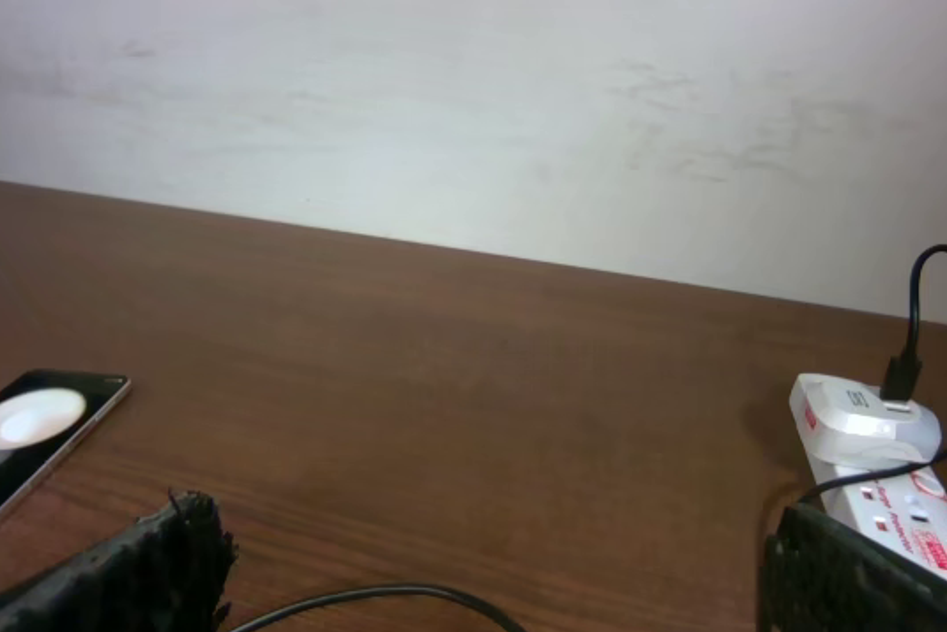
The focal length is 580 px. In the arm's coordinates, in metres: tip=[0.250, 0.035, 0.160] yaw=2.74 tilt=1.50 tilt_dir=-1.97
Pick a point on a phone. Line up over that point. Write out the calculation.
Phone: pixel (18, 434)
Spot straight below the gripper: below the image
Offset right in the image ≈ -0.277 m
Offset up in the image ≈ 0.192 m
Image right, in the arm's axes = (cos(yaw), sin(yaw)) = (cos(2.74), sin(2.74)) = (-0.920, 0.391)
Image up, in the arm's axes = (-sin(yaw), cos(yaw)) = (-0.391, -0.920)
Move = offset right · image right + offset up · image up = -0.277 · (-0.920, 0.391) + 0.192 · (-0.391, -0.920) = (0.180, -0.285) m
Target = tip + move = (0.250, 0.035) + (0.180, -0.285) = (0.430, -0.250) m
Length of the move = √(0.180² + (-0.285)²) = 0.337 m
Lined up to begin with (within 0.02 m)? 0.337 ≥ 0.02, so no
